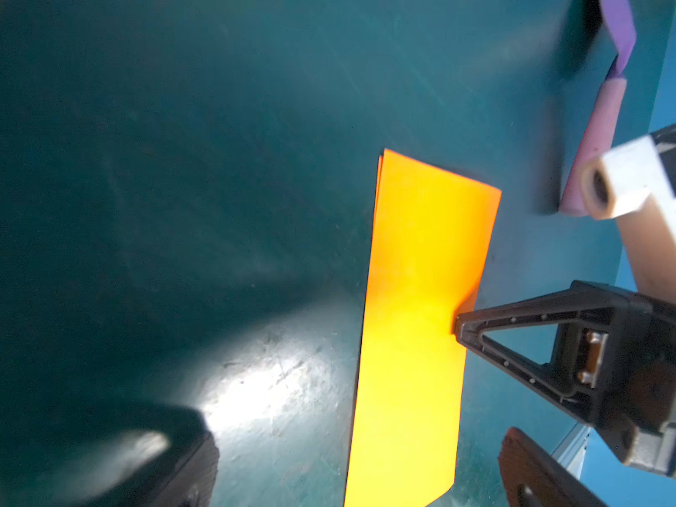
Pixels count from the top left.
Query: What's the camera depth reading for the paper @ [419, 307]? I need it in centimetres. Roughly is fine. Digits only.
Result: 16
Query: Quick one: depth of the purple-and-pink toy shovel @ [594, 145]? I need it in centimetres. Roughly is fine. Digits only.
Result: 22
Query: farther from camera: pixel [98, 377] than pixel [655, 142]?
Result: no
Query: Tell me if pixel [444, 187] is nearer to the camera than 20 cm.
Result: yes
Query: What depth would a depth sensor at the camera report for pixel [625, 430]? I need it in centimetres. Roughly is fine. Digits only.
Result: 11
